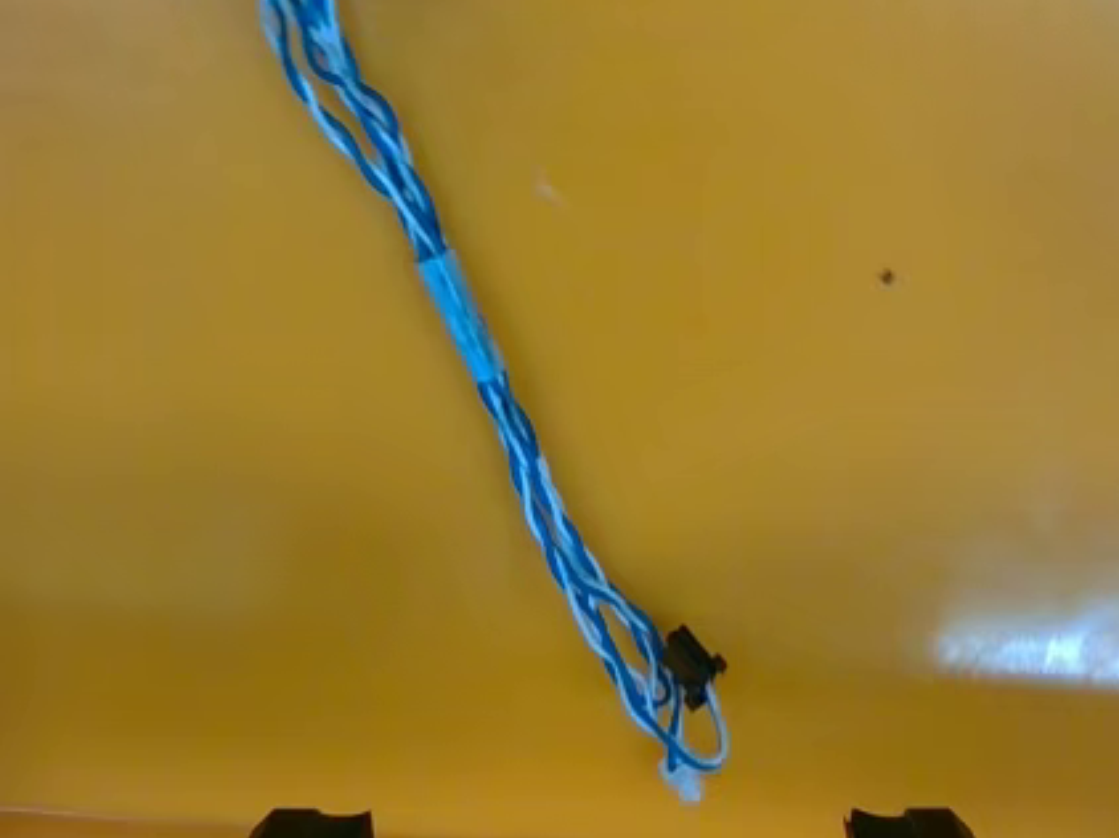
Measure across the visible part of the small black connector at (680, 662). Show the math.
Actual span: about 1.0 cm
Edge pixels: (664, 648), (709, 686)
Apparent span = sqrt((709 - 664)^2 + (686 - 648)^2) = 59 px
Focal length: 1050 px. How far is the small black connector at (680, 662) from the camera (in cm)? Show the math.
Depth = focal length * actual span / apparent span = 1050 * 1.0 / 59 = 17.8 cm
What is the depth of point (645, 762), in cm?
18.5
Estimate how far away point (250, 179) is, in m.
0.15
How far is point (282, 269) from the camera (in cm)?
15.4
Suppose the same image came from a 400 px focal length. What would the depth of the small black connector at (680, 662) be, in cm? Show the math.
Depth = focal length * actual span / apparent span = 400 * 1.0 / 59 = 6.8 cm
